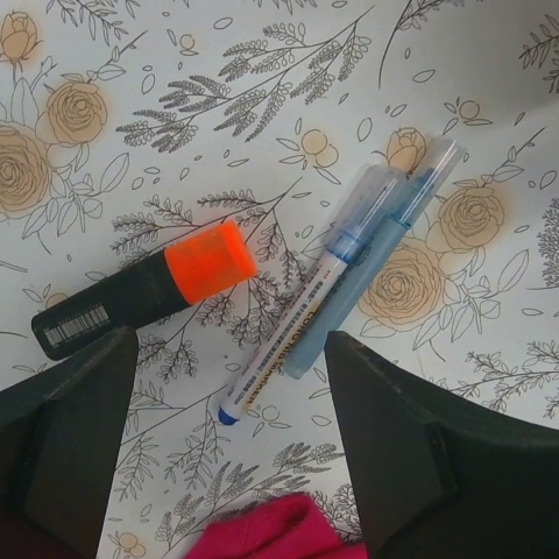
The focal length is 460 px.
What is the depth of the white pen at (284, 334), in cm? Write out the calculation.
True span: about 13.2 cm
Edge pixels: (228, 424), (389, 169)
Span in pixels = sqrt((389 - 228)^2 + (424 - 169)^2) = 302 px
Distance = focal length * true span / span in pixels = 460 * 13.2 / 302 = 20.1 cm
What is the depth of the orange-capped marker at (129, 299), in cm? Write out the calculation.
True span: about 10.4 cm
Edge pixels: (39, 342), (245, 245)
Span in pixels = sqrt((245 - 39)^2 + (342 - 245)^2) = 228 px
Distance = focal length * true span / span in pixels = 460 * 10.4 / 228 = 21.0 cm
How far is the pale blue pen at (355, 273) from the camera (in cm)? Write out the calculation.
True span: about 11.8 cm
Edge pixels: (285, 371), (451, 140)
Span in pixels = sqrt((451 - 285)^2 + (371 - 140)^2) = 284 px
Distance = focal length * true span / span in pixels = 460 * 11.8 / 284 = 19.1 cm
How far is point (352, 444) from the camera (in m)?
0.118
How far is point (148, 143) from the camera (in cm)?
19.9
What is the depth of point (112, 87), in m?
0.195
